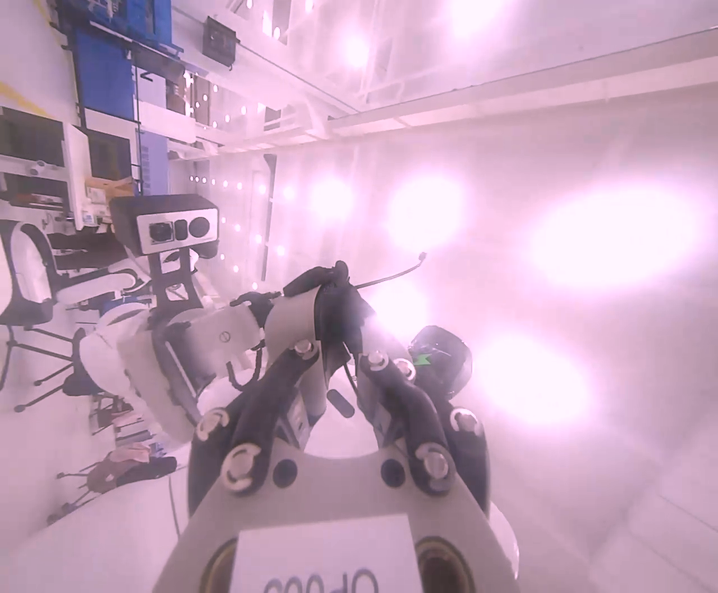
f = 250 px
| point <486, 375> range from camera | 3.50 metres. |
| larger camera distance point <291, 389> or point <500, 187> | Point <500, 187>. |
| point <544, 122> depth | 2.80 metres. |
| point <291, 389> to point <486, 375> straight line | 4.11 metres. |
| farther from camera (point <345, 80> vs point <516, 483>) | Point <345, 80>. |
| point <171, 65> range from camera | 4.31 metres. |
